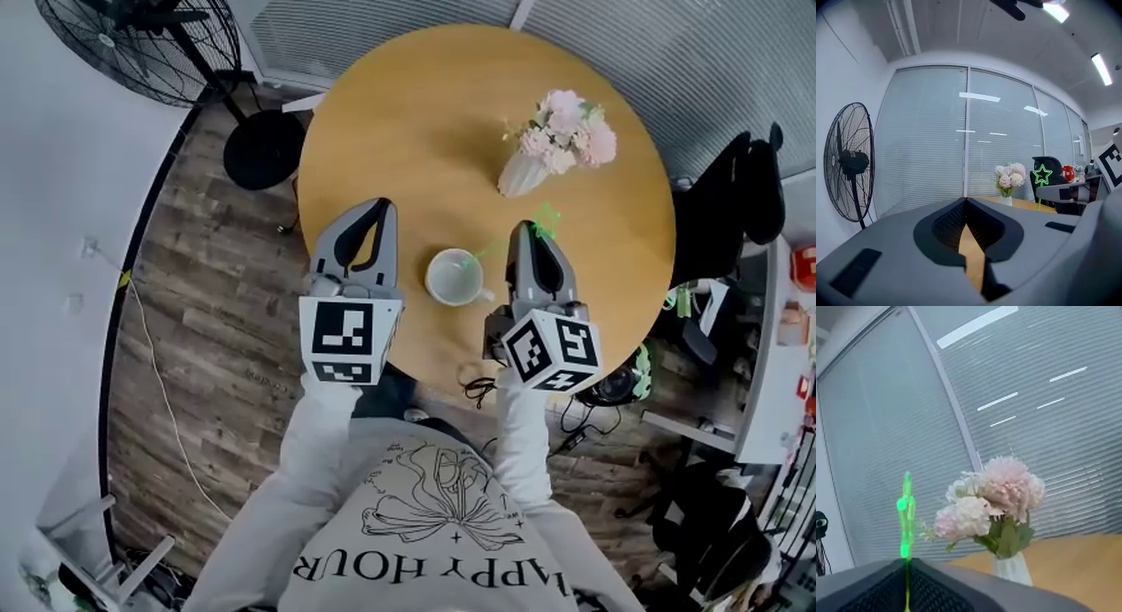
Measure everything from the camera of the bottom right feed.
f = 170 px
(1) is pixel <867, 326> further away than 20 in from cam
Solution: yep
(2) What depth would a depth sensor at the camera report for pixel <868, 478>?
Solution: roughly 39.5 in
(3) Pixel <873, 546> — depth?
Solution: roughly 38.4 in
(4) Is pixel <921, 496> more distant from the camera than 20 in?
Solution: yep
